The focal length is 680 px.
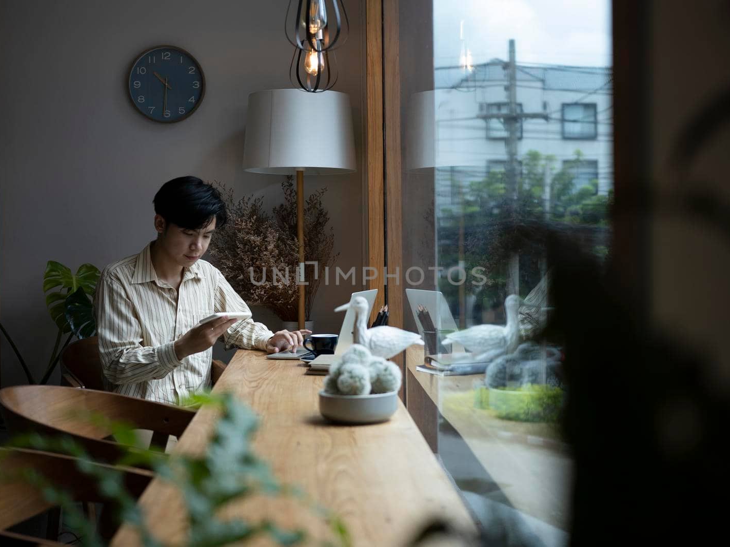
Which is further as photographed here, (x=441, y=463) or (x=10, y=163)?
(x=10, y=163)

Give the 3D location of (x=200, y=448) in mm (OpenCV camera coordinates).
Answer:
(-277, 295, 1139)

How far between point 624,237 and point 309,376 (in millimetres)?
1604

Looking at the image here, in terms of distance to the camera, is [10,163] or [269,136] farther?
[10,163]

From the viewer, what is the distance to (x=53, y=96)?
370 centimetres

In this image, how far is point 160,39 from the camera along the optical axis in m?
3.70

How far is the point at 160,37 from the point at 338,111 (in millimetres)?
1228

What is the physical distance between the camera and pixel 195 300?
8.29ft

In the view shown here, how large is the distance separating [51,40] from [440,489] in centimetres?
369

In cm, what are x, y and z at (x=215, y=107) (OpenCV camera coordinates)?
(-82, -91, 370)

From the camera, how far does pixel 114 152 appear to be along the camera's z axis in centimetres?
371

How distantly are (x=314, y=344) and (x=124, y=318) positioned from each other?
2.18 ft

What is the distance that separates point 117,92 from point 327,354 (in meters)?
2.38

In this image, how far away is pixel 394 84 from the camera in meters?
2.23

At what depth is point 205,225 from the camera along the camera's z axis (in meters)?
2.34

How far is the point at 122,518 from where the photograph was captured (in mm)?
374

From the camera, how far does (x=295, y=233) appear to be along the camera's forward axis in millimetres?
3507

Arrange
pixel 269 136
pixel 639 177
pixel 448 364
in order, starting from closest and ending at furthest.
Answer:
1. pixel 639 177
2. pixel 448 364
3. pixel 269 136

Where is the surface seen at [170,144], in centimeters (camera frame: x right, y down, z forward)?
(-107, -71, 371)

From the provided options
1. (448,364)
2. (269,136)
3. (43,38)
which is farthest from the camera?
(43,38)

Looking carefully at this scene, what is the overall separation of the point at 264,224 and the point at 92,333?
99 centimetres

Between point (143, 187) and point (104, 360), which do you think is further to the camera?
point (143, 187)

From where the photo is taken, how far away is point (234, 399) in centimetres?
46
